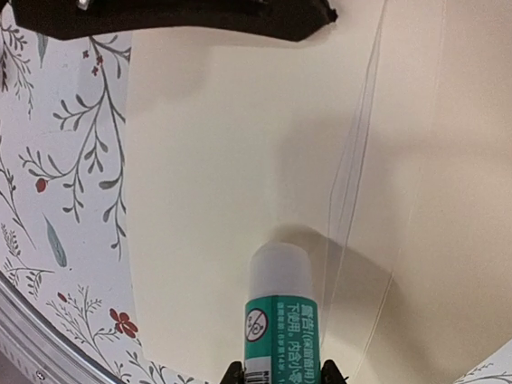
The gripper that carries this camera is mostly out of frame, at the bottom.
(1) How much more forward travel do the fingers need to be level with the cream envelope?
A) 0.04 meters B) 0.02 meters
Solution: A
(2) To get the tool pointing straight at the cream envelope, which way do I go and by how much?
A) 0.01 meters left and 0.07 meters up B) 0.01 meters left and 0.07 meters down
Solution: A
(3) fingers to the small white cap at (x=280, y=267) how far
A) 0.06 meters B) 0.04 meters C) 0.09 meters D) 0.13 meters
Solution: B
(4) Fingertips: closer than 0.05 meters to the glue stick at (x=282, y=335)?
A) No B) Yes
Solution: B
